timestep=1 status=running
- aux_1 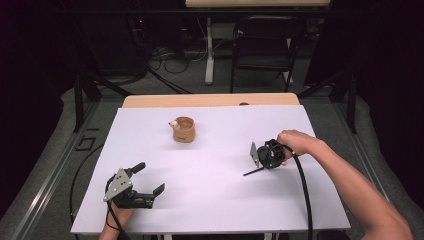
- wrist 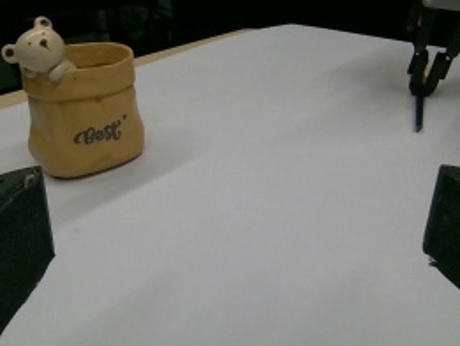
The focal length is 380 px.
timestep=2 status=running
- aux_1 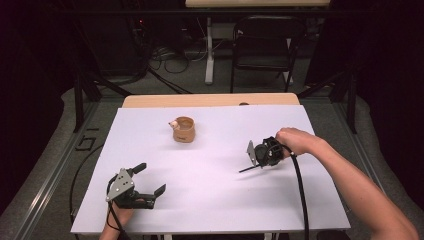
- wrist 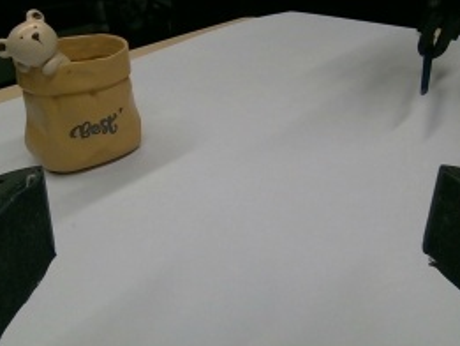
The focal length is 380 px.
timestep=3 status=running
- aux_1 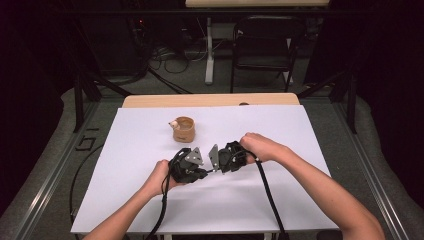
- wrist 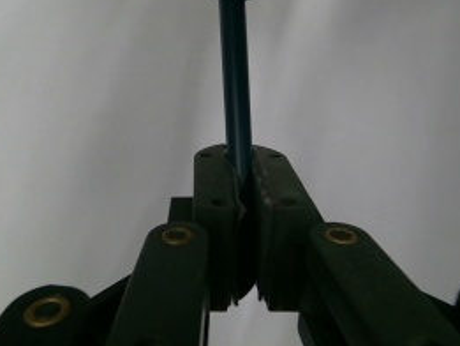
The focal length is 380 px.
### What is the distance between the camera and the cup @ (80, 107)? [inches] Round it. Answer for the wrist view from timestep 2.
around 10 in

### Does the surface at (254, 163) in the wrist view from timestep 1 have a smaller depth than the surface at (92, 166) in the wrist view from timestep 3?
no

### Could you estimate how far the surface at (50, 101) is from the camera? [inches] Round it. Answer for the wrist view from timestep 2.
around 9 in

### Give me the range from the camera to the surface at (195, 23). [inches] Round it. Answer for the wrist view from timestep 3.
around 7 in

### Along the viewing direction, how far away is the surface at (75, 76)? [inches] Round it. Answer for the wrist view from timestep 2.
around 9 in

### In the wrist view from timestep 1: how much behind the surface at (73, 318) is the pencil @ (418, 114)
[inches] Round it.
around 7 in

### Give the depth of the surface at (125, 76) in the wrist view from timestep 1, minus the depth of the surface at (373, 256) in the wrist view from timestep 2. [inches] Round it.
2 in

